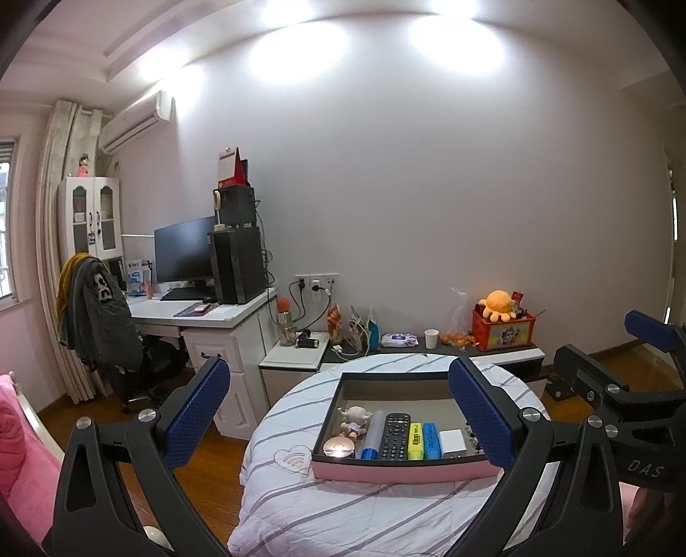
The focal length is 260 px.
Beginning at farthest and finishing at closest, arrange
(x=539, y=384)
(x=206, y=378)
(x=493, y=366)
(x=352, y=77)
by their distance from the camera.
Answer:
(x=352, y=77), (x=539, y=384), (x=493, y=366), (x=206, y=378)

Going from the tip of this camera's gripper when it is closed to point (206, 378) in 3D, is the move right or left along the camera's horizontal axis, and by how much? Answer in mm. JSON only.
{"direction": "left", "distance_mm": 52}

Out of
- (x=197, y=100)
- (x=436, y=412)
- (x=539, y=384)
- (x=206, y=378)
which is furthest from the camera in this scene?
(x=197, y=100)

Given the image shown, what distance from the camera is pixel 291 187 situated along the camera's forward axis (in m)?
1.41

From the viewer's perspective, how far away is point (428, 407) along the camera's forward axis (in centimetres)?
46.1

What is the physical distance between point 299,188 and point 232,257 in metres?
0.55

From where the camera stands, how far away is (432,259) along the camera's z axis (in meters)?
1.37

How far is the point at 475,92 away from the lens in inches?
44.32

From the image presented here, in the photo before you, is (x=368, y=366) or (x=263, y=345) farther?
(x=263, y=345)

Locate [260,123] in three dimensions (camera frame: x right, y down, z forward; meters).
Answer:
(-0.467, -0.967, 1.358)

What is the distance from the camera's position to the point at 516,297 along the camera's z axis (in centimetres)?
128.5

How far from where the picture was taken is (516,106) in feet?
3.59

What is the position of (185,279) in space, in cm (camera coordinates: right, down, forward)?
(-94.6, -1.4, 145.4)

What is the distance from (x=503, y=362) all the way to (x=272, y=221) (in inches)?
57.40

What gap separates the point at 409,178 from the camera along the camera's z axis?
1308 millimetres

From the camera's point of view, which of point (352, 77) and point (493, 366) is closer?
point (493, 366)

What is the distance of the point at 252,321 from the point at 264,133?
1.10 m

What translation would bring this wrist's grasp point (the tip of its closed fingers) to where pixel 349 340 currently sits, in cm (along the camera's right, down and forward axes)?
(6.9, 29.8, 133.6)

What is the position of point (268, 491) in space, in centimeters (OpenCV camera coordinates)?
(-10.2, 31.2, 29.1)

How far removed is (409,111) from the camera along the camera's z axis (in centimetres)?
122.4

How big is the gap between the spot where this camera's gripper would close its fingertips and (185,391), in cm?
7.5

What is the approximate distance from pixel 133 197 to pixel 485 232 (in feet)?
8.36

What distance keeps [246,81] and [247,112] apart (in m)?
0.27

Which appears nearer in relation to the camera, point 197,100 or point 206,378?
point 206,378

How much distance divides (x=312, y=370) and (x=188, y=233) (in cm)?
108.6

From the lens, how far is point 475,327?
4.319ft

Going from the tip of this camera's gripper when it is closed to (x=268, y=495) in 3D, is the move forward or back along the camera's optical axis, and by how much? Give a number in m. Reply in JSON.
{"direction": "forward", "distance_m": 0.152}
